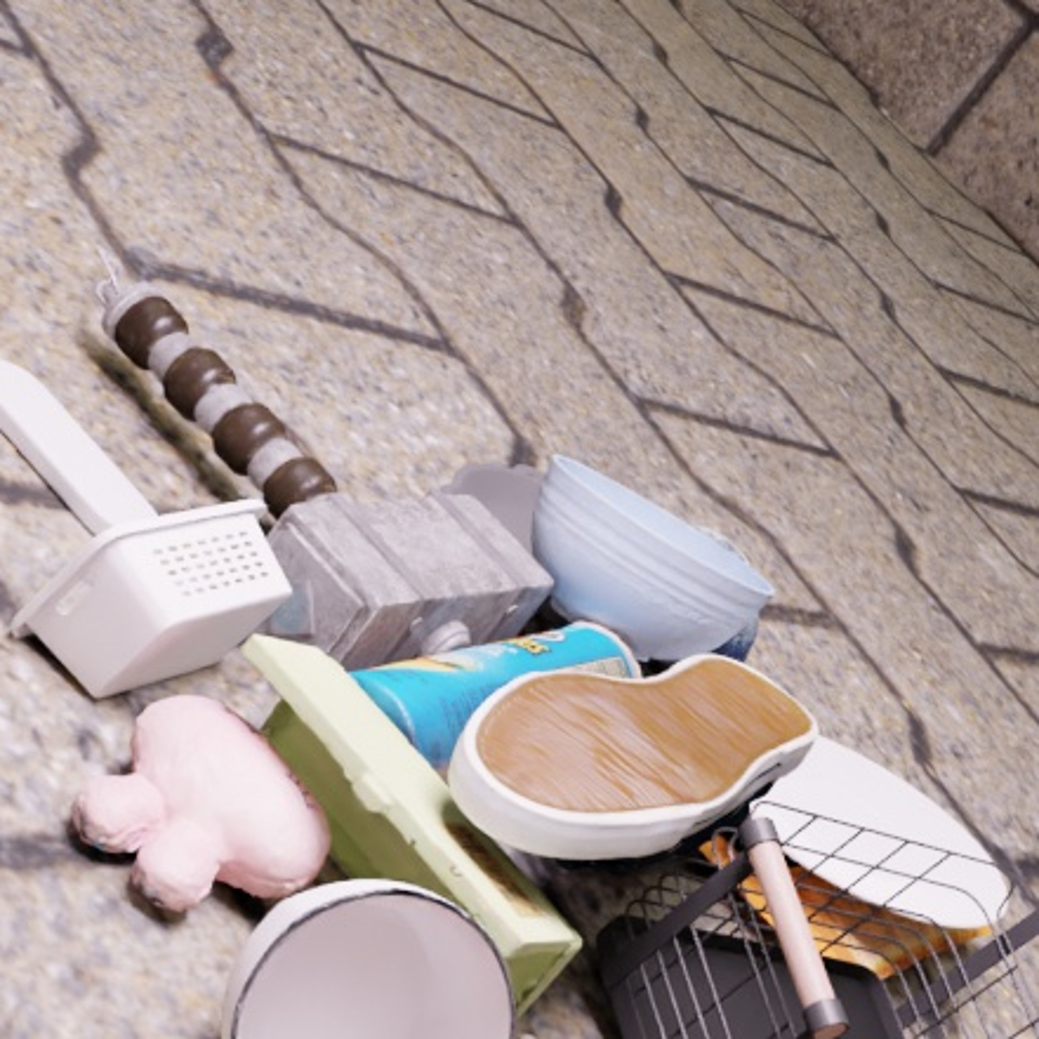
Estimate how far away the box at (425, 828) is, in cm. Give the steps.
Edges: (242, 647), (549, 988)
Real size ≈ 20.5 cm
Size in pixels = √((549 - 242)² + (988 - 647)²) = 459 px
Focal length ≈ 2160 px
Depth = focal length × real size / size in pixels = 2160 × 20.5 / 459 = 96.5 cm
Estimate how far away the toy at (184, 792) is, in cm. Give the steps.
Edges: (135, 720), (316, 879)
Real size ≈ 10.4 cm
Size in pixels = √((316 - 135)² + (879 - 720)²) = 241 px
Depth = focal length × real size / size in pixels = 2160 × 10.4 / 241 = 93.2 cm
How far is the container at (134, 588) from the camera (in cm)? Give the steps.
Edges: (14, 634), (271, 548)
Real size ≈ 12.7 cm
Size in pixels = √((271 - 14)² + (634 - 548)²) = 271 px
Depth = focal length × real size / size in pixels = 2160 × 12.7 / 271 = 101.2 cm
